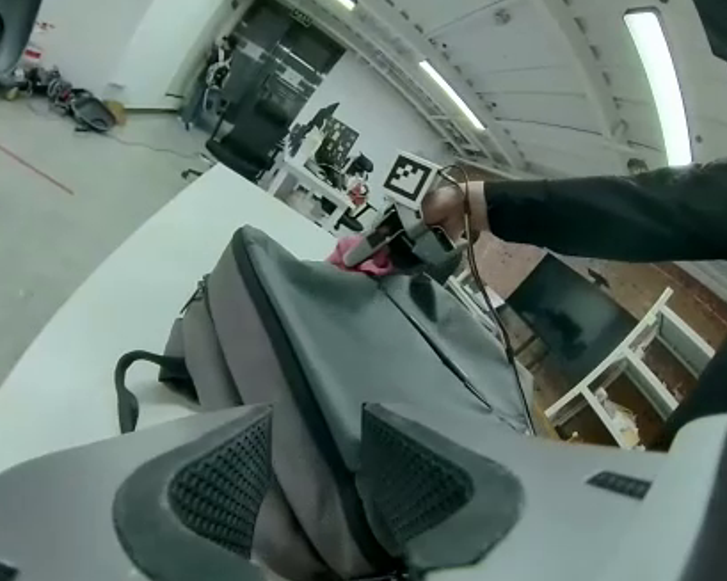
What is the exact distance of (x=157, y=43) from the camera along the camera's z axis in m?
1.708

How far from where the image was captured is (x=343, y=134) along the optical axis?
5.516 ft

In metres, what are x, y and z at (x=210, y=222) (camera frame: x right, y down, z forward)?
(-0.248, -0.111, 0.386)

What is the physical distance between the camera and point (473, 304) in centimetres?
290.2

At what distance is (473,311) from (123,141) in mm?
3885

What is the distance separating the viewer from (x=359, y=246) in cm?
39.4

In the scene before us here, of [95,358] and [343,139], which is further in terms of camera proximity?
[343,139]

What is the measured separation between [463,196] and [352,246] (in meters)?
0.177

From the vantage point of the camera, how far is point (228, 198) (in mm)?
503

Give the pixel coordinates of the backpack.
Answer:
(335,354)

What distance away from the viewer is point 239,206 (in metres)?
0.507

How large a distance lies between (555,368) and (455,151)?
435.3cm

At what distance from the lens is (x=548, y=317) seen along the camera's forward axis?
8.066 ft

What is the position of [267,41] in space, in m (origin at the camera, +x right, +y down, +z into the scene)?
(-1.498, -4.328, 3.370)

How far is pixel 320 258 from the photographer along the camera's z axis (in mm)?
625

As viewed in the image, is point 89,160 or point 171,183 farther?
point 171,183

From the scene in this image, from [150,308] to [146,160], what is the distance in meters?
2.585
